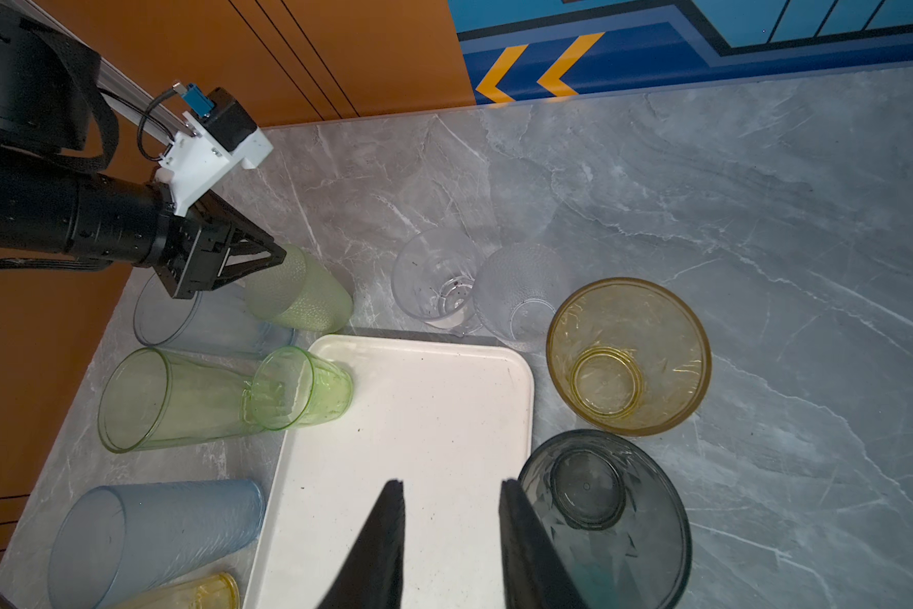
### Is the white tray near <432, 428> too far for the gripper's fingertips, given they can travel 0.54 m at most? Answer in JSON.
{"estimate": false}

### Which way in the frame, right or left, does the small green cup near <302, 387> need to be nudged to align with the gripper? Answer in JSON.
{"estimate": "right"}

